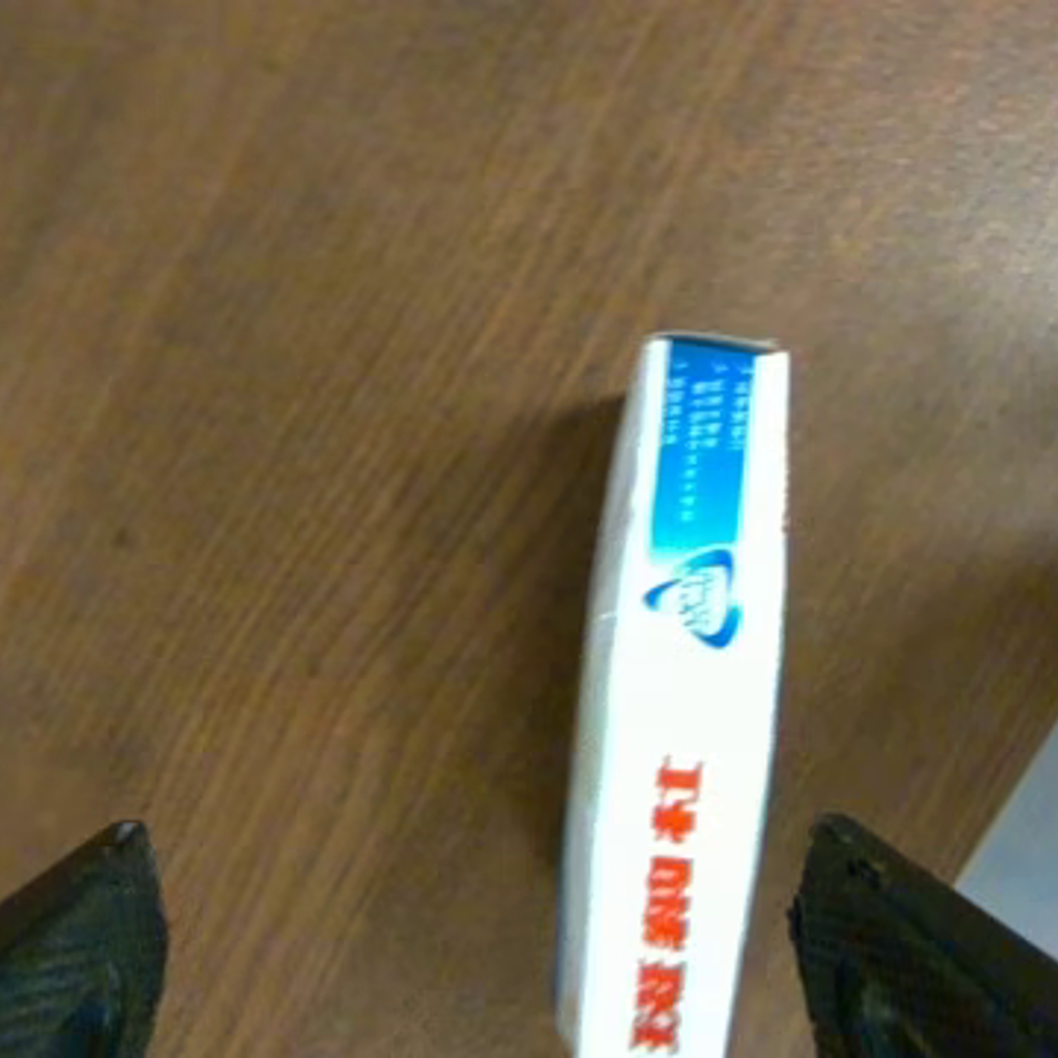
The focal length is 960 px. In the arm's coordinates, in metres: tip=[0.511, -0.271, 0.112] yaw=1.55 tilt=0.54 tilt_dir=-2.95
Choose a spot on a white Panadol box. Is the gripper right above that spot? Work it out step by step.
White Panadol box: pixel (677, 709)
Spot straight below the gripper: (549, 724)
Error right in the picture ≈ 0.024 m
Error up in the picture ≈ 0.009 m
Picture right, in the arm's axes = (cos(yaw), sin(yaw)) = (cos(1.55), sin(1.55)) = (0.021, 1.000)
Picture up, in the arm's axes = (-sin(yaw), cos(yaw)) = (-1.000, 0.021)
Move = error right × picture right + error up × picture up = 0.024 × (0.021, 1.000) + 0.009 × (-1.000, 0.021) = (-0.008, 0.024) m
Target = tip + move = (0.511, -0.271) + (-0.008, 0.024) = (0.503, -0.247) m
Distance to move = √((-0.008)² + 0.024²) = 0.025 m
Lined up (within 0.02 m)? 0.025 ≥ 0.02, so no
